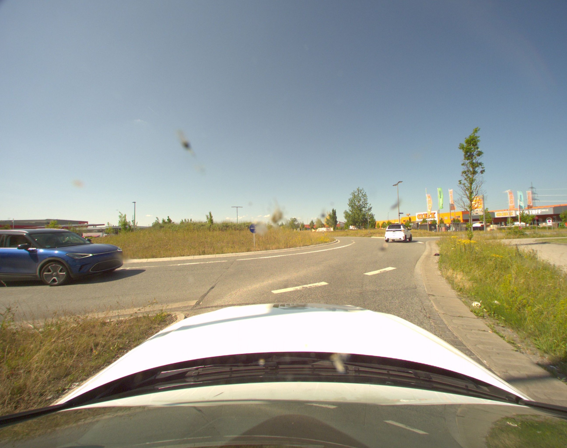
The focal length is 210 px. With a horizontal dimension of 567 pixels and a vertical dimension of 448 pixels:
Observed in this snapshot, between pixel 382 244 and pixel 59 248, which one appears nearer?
pixel 59 248

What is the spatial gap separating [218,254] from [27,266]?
20.4 feet

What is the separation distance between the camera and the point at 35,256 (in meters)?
5.89

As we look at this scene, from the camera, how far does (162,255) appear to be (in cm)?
1056

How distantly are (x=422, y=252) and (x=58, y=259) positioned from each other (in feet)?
44.2

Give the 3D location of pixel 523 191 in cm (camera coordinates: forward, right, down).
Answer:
(5085, 5648, -733)

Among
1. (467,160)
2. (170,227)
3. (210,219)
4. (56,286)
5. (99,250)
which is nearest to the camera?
(56,286)

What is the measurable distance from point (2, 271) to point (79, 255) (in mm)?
1893

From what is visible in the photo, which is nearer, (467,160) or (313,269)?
(313,269)

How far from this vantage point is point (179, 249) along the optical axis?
37.1 ft

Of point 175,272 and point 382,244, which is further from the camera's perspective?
point 382,244

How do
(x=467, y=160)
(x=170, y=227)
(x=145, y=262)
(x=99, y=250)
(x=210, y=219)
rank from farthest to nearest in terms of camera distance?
(x=210, y=219)
(x=170, y=227)
(x=467, y=160)
(x=145, y=262)
(x=99, y=250)

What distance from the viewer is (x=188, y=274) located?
22.3ft

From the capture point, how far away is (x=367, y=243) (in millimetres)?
16165

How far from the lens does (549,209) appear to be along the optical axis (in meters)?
79.7

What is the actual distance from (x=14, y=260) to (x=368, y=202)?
51.8 m

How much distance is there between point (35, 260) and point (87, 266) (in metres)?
1.10

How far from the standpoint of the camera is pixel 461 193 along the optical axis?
1200cm

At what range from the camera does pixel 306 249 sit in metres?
12.5

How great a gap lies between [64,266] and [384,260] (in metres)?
10.3

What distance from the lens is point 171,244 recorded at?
13.6m

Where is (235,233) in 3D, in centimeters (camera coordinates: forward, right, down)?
(1644, -400, 79)

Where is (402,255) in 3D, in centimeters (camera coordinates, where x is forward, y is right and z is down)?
(942, 509, 142)
